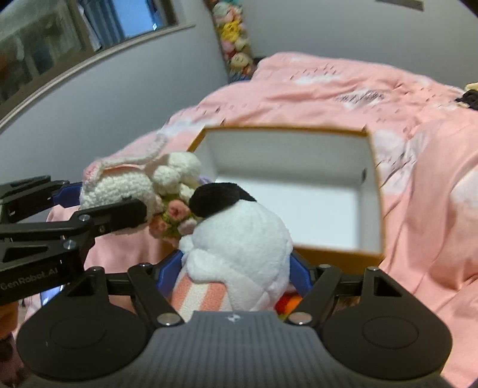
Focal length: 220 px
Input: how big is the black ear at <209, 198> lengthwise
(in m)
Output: 0.033
